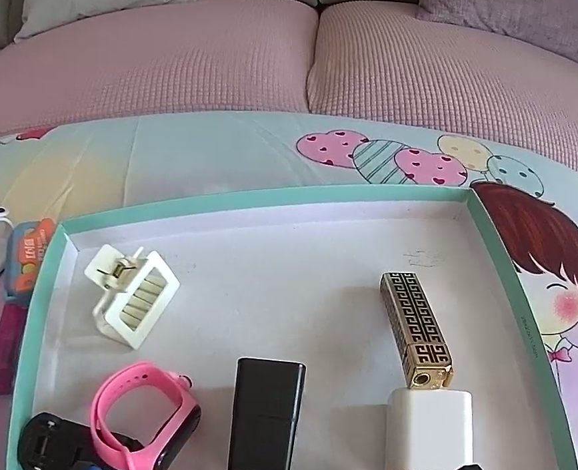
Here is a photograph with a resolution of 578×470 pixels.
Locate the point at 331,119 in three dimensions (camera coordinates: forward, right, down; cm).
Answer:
(38.9, 4.1, -11.4)

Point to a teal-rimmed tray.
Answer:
(499, 249)

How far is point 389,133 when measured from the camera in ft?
1.219

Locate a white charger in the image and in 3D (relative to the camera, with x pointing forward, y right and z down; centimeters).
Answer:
(426,431), at (16.3, 6.4, 8.6)

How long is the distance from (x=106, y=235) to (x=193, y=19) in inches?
20.71

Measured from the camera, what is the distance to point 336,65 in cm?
52.6

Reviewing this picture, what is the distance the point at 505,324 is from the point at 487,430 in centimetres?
6.9

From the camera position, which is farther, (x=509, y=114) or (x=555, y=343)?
(x=509, y=114)

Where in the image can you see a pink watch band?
(138, 414)

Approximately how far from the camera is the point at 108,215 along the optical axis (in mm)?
257

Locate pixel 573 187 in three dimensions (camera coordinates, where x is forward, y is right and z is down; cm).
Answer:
(34.2, 28.2, -6.8)

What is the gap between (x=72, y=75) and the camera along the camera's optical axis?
0.507 m

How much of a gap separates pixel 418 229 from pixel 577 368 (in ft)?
0.476

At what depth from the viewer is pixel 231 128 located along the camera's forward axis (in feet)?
1.224

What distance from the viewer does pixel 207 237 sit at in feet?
0.902

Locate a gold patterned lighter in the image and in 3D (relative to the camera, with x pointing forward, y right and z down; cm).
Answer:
(421, 330), at (19.1, 6.6, 4.5)

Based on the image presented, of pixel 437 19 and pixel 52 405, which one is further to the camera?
pixel 437 19

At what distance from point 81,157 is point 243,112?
16.0 centimetres

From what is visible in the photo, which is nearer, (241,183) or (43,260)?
(43,260)

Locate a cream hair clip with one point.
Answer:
(133, 295)

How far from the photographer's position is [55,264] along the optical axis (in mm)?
243

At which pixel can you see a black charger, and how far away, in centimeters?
(266,417), 15.8 centimeters

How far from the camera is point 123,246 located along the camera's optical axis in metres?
0.273
